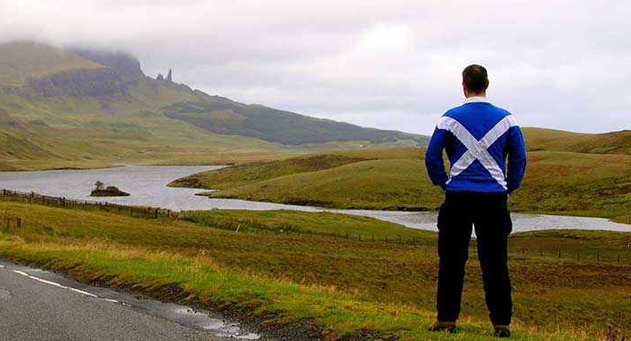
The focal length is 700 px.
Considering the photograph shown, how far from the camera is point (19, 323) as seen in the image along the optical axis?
40.7 feet

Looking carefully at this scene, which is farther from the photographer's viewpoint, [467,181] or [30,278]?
[30,278]

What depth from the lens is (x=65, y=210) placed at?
241 feet

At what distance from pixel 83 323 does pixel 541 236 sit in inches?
2688

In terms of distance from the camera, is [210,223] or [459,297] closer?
[459,297]

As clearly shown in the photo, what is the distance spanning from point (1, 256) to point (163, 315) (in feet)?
56.5

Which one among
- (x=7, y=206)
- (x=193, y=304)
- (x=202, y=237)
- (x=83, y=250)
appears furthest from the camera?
(x=7, y=206)

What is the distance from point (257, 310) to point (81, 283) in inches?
308

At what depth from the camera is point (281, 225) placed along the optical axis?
71661 millimetres

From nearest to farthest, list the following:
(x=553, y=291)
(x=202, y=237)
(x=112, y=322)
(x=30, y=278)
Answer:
(x=112, y=322) → (x=30, y=278) → (x=553, y=291) → (x=202, y=237)

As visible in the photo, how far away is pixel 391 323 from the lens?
1189cm

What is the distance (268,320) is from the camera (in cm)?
1328

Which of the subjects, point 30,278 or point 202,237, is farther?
point 202,237

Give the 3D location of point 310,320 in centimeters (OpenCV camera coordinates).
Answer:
(-9, 276, 1272)

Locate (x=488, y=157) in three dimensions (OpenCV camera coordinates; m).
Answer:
(2.45, -0.19, 10.03)

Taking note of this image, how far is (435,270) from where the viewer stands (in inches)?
1606

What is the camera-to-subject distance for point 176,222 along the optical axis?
71054 mm

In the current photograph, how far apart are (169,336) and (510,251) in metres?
51.9

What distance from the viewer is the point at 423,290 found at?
34091 millimetres

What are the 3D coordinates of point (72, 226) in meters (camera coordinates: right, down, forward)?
(-19.21, 4.44, 54.48)

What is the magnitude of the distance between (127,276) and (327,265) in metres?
21.1

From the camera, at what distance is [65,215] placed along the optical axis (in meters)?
65.8

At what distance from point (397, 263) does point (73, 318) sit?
3201cm
